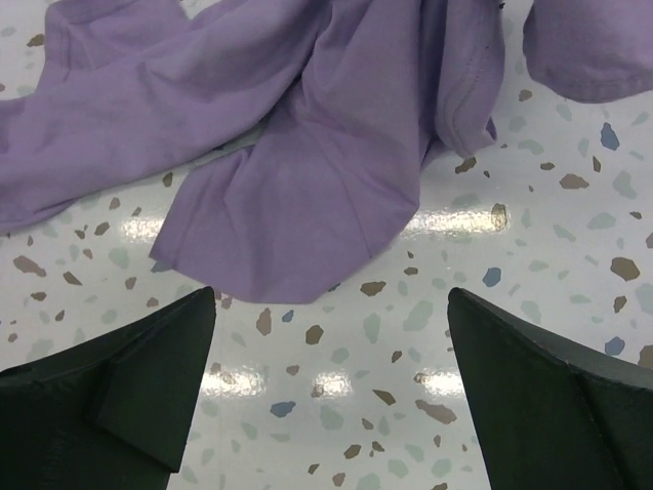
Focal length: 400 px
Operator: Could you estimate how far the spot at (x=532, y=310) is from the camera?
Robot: 0.292 m
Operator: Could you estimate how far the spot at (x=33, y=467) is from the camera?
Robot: 0.064 m
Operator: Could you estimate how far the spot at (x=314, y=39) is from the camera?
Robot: 0.279 m
